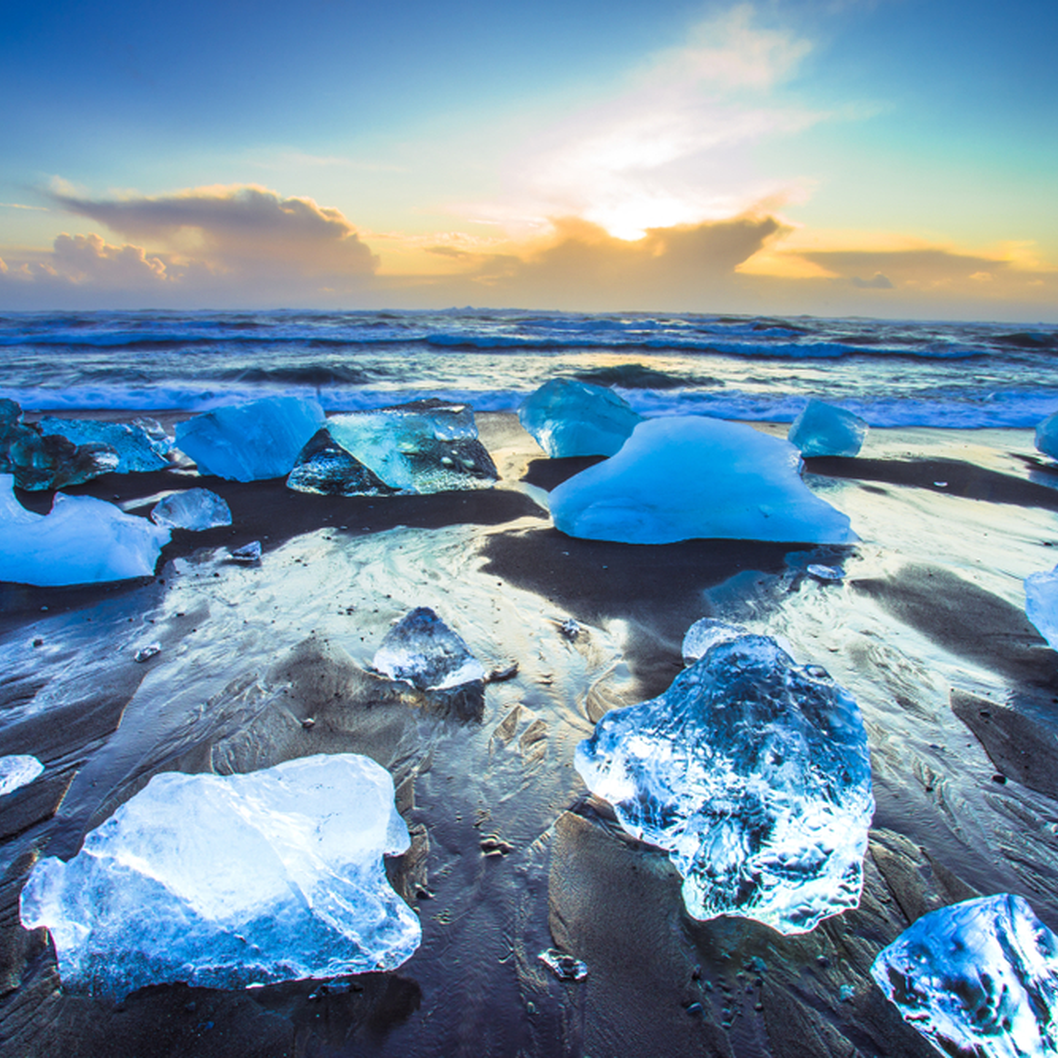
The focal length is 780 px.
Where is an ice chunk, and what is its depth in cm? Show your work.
Location: (232, 881)
Endpoints: (23, 919), (406, 849)
Size in pixels = √((406 − 23)² + (919 − 849)²) = 389 px
True size ≈ 54.0 cm
Distance from the camera = focal length × true size / size in pixels = 780 × 54.0 / 389 = 108.3 cm
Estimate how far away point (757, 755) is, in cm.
123.1
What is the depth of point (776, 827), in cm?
117.9
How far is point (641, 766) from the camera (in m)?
1.330
